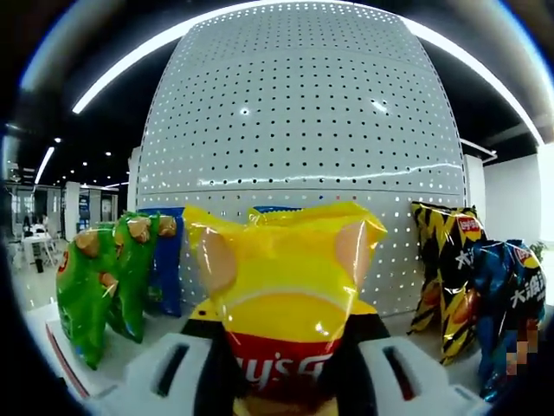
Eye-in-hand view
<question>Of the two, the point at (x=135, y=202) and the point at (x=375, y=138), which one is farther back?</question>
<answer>point at (x=135, y=202)</answer>
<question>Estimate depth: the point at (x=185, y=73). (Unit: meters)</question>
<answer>0.296</answer>
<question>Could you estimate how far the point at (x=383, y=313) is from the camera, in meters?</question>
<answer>0.248</answer>
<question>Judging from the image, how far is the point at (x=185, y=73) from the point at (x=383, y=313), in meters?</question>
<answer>0.653</answer>
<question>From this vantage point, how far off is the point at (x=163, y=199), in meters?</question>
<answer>0.290</answer>
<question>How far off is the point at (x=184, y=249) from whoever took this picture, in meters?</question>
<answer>0.277</answer>
